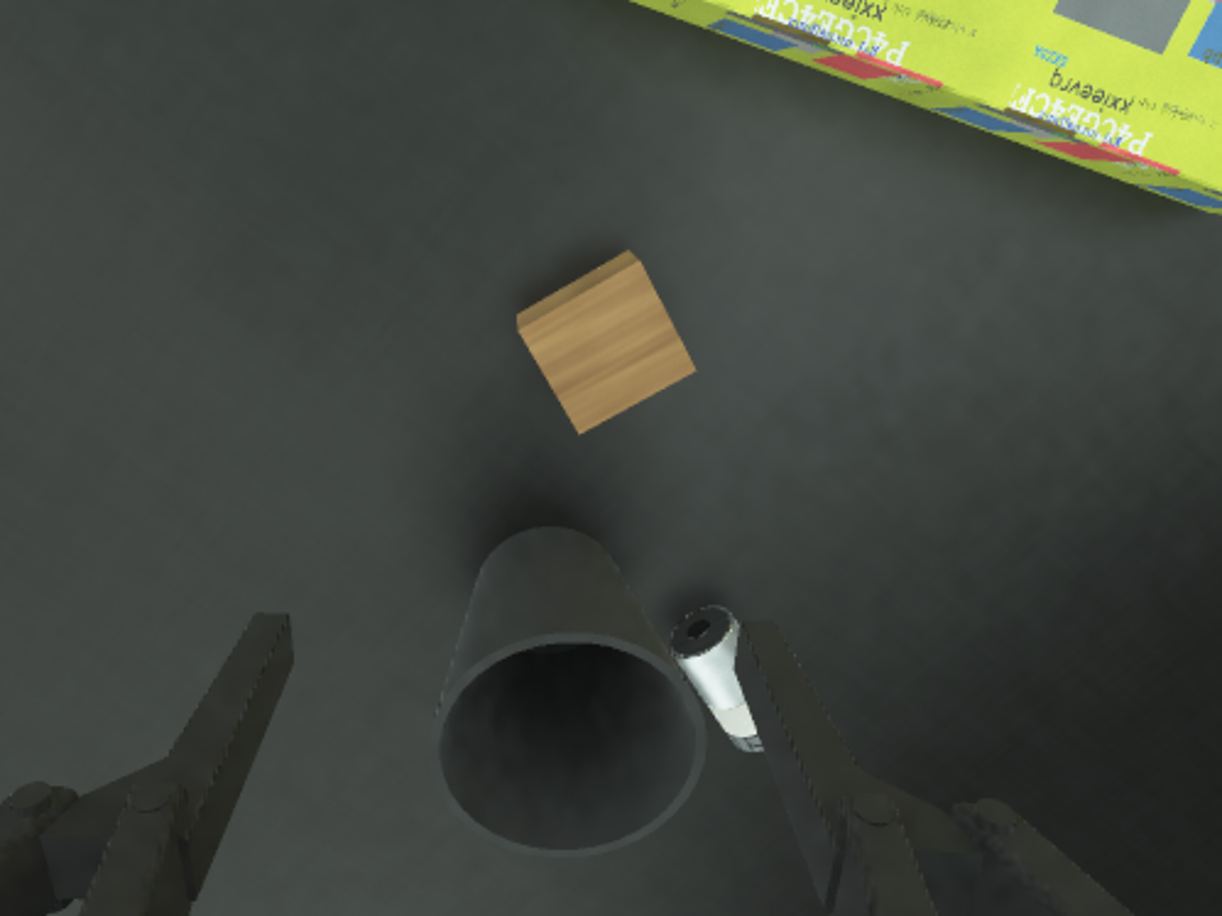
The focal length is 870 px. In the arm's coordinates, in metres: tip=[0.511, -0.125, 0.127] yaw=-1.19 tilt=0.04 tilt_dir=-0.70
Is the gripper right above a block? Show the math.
Block: pixel (606, 341)
Where the gripper would land: (502, 393)
Error right in the image ≈ 0.031 m
Error up in the image ≈ 0.023 m
Image right, in the arm's axes = (cos(yaw), sin(yaw)) = (cos(-1.19), sin(-1.19)) = (0.372, -0.928)
Image up, in the arm's axes = (-sin(yaw), cos(yaw)) = (0.928, 0.372)
Move = error right · image right + error up · image up = 0.031 · (0.372, -0.928) + 0.023 · (0.928, 0.372) = (0.033, -0.020) m
Target = tip + move = (0.511, -0.125) + (0.033, -0.020) = (0.544, -0.145) m
Length of the move = √(0.033² + (-0.020)²) = 0.039 m
Lined up (within 0.02 m)? 0.039 ≥ 0.02, so no
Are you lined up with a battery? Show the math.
Battery: pixel (713, 669)
Where the gripper would land: (502, 393)
Error right in the image ≈ 0.075 m
Error up in the image ≈ -0.092 m
Image right, in the arm's axes = (cos(yaw), sin(yaw)) = (cos(-1.19), sin(-1.19)) = (0.372, -0.928)
Image up, in the arm's axes = (-sin(yaw), cos(yaw)) = (0.928, 0.372)
Move = error right · image right + error up · image up = 0.075 · (0.372, -0.928) + (-0.092) · (0.928, 0.372) = (-0.057, -0.104) m
Target = tip + move = (0.511, -0.125) + (-0.057, -0.104) = (0.454, -0.229) m
Length of the move = √((-0.057)² + (-0.104)²) = 0.119 m
Lined up (within 0.02 m)? 0.119 ≥ 0.02, so no
